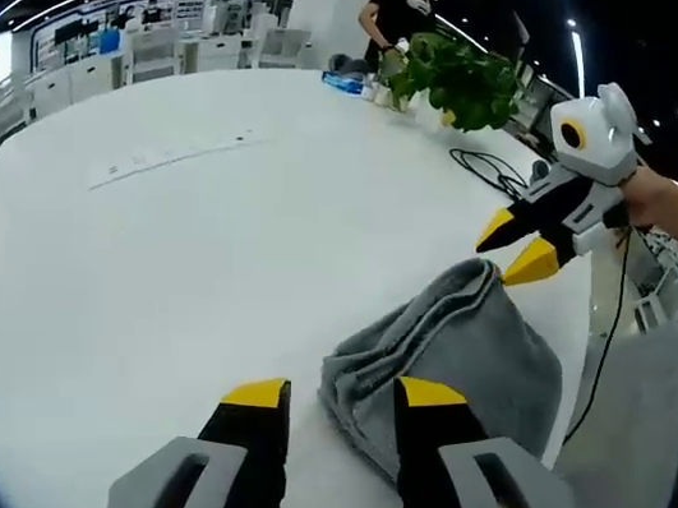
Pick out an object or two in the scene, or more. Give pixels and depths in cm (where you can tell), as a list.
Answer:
- black cable [490,165]
- grey towel [459,356]: 17.2 cm
- white table [171,280]: 19.6 cm
- potted plant [444,69]: 50.0 cm
- person [402,5]

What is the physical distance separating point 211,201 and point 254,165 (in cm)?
9.3

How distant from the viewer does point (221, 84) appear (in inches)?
22.63

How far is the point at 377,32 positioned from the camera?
1.14 m

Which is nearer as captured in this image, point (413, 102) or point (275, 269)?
point (275, 269)

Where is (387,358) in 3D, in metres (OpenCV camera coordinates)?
(0.029, 0.063, 0.152)

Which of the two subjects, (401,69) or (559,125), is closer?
(559,125)

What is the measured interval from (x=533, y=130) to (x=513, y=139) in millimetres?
5305

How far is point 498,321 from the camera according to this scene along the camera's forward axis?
19.1 centimetres

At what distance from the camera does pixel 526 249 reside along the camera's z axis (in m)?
0.17

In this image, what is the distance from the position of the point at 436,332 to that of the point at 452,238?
197 millimetres

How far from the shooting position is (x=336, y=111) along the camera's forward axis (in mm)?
565

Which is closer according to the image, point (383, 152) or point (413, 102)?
point (383, 152)

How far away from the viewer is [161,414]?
0.13m

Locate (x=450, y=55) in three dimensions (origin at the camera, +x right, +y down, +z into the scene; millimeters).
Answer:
(265, -492, 491)

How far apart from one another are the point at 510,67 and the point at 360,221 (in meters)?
0.65

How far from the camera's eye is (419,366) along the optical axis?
163 millimetres

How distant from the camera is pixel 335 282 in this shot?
0.786 ft
